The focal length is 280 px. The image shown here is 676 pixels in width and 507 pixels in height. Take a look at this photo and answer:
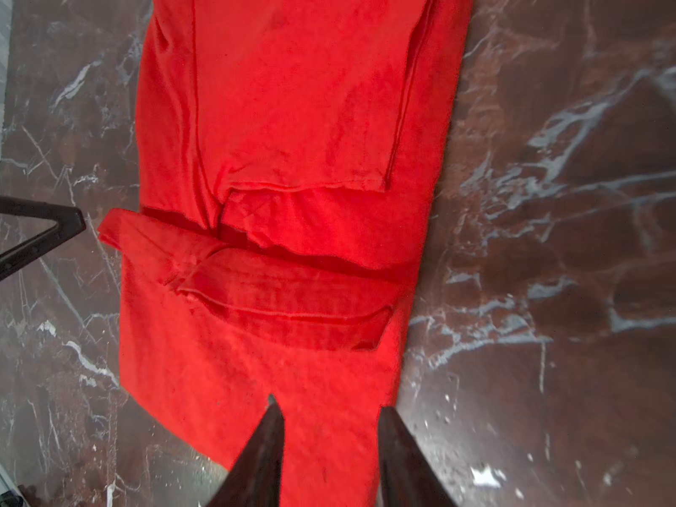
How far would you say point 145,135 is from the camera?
0.759 ft

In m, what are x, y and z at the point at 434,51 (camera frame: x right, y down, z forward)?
(0.049, -0.096, 0.147)

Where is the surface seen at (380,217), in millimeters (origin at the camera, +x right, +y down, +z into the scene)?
(23, -18, 159)

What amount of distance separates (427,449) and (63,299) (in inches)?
16.68

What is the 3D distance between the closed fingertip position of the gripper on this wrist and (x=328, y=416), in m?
0.09

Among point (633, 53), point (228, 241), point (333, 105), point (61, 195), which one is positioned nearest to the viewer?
point (633, 53)

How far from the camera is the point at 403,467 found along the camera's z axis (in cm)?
6.7

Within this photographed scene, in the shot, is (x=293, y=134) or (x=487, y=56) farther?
(x=293, y=134)

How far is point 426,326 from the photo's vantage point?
15.7cm

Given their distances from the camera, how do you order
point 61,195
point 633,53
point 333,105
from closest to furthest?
point 633,53 < point 333,105 < point 61,195

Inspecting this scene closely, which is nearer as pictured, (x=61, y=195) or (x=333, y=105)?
(x=333, y=105)

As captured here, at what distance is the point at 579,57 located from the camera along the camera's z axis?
0.429 feet

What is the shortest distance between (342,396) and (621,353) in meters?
0.13

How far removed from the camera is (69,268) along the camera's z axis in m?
0.33

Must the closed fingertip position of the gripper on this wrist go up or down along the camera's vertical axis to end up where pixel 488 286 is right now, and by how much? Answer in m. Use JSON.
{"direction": "up", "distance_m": 0.035}

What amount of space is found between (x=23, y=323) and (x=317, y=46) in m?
0.52

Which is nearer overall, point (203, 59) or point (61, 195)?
point (203, 59)

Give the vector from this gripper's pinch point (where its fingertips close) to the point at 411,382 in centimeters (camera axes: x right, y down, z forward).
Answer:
(4.5, 1.7, 6.6)

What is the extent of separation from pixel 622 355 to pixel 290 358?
0.16 metres

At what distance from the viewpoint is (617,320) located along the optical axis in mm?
124

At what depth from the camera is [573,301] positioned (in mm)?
130

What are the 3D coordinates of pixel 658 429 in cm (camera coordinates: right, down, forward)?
(12.9, 6.6, 11.8)

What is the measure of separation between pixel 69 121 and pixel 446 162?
1.419 feet

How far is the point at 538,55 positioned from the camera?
0.451 ft

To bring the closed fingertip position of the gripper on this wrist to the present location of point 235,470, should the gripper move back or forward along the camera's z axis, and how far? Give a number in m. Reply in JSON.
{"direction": "back", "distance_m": 0.028}

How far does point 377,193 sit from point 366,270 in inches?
1.60

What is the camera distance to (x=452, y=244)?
0.15 m
